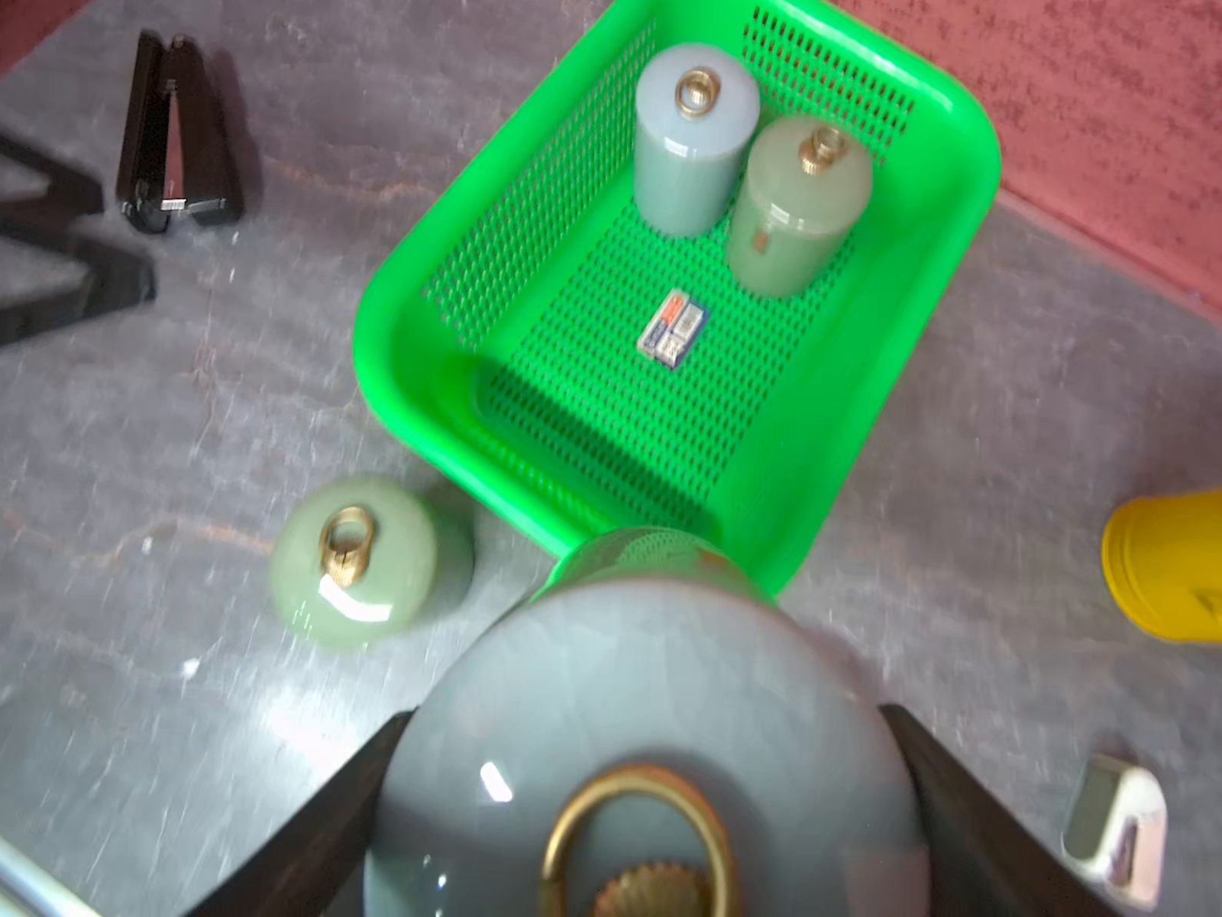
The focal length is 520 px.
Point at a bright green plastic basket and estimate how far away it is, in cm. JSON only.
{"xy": [515, 297], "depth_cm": 36.7}
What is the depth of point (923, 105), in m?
0.346
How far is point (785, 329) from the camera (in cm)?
39.2
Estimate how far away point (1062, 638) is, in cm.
35.5
